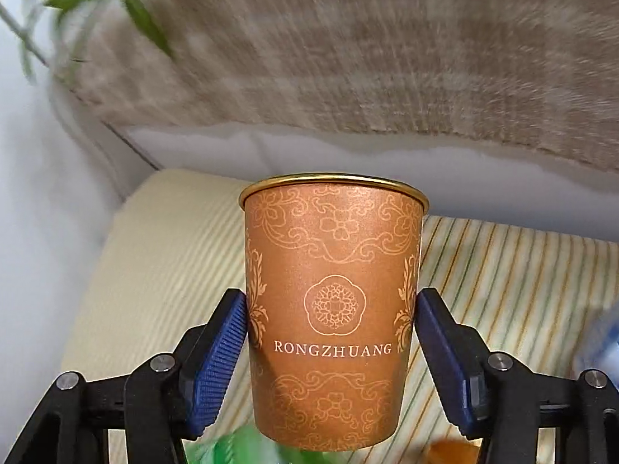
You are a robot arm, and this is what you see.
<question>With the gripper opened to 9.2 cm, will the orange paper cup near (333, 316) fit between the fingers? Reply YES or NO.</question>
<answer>YES</answer>
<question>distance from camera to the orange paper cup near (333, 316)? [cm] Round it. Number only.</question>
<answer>9</answer>
